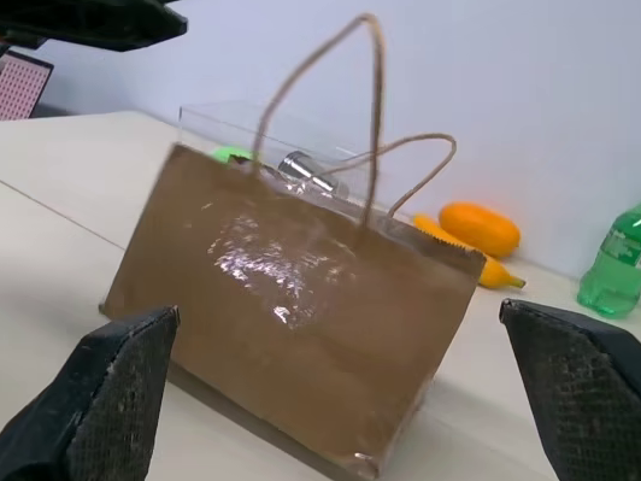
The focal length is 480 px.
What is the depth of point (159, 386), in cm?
9.1
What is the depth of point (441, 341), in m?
0.252
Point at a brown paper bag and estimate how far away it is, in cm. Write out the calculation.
Location: (323, 317)
Endpoints: (183, 146), (466, 304)
Size in the image = sqrt((466 - 183)^2 + (304 - 146)^2) = 324 px
Real size: about 19.8 cm
Depth = focal length * real size / size in the image = 480 * 19.8 / 324 = 29.3 cm
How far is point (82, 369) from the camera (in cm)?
6.8
